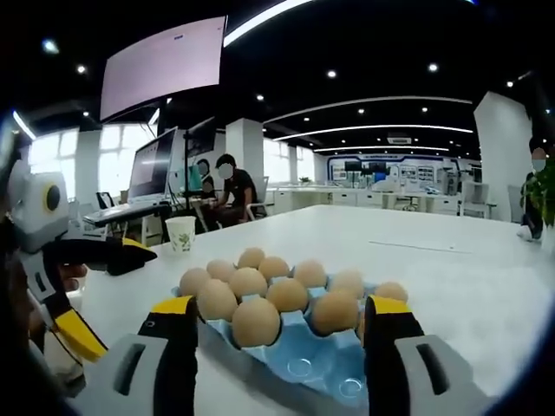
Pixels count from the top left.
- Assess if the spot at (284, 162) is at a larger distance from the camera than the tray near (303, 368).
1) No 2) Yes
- 2) Yes
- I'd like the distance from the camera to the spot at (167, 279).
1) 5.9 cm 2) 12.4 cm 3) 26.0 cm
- 3) 26.0 cm
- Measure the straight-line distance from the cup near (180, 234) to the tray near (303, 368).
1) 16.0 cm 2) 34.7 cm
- 2) 34.7 cm
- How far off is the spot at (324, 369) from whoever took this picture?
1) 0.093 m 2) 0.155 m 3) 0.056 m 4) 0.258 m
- 1) 0.093 m
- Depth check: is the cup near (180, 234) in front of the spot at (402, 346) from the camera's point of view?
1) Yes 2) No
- 2) No
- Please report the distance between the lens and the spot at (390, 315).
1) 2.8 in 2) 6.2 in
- 1) 2.8 in
